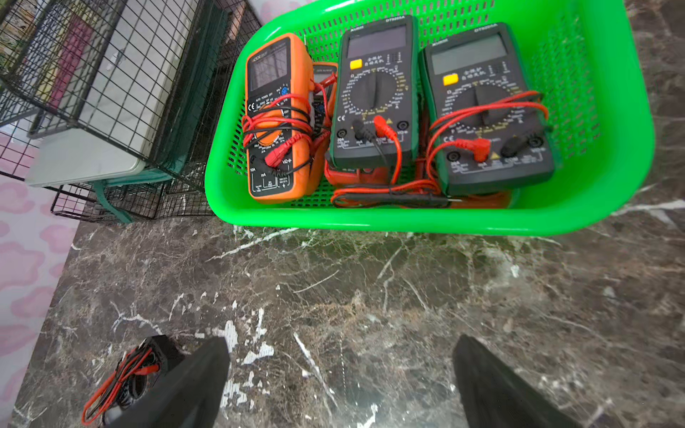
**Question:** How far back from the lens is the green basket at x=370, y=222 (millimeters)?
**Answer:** 194 mm

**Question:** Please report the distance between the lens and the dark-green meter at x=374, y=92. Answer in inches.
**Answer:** 8.9 in

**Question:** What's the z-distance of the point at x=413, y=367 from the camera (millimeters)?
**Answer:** 240 mm

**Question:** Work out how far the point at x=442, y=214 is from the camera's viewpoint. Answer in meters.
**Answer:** 0.177 m

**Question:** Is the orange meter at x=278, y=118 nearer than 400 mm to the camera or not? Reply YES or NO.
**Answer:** YES

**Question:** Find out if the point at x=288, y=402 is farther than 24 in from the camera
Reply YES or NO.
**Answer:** NO

